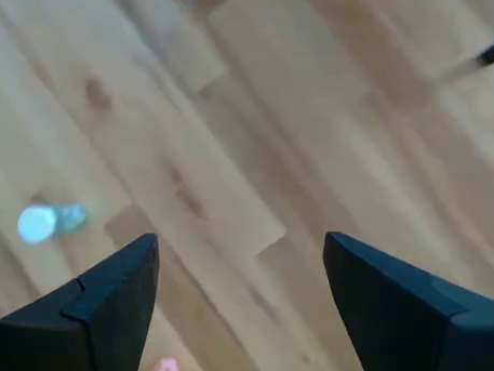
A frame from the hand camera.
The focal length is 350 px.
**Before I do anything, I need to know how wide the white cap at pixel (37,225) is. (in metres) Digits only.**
0.031

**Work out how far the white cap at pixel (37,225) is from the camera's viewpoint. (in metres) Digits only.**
0.267

